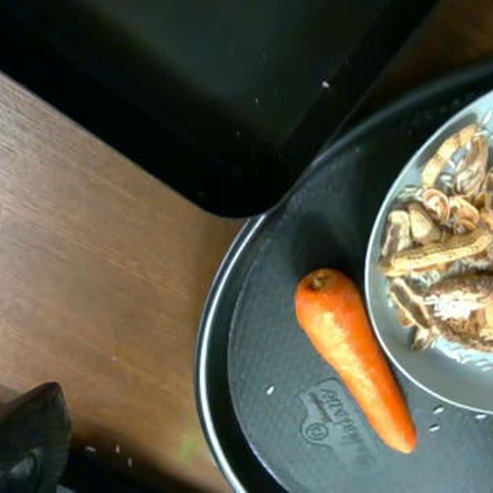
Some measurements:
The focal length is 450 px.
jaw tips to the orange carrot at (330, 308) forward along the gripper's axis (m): 0.104
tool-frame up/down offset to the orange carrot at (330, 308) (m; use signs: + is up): -0.045
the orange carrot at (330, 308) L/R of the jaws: right
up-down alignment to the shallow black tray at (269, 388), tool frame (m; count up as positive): -0.121
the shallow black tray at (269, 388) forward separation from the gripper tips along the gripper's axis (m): 0.133
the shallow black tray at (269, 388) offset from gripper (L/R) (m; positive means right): -0.011
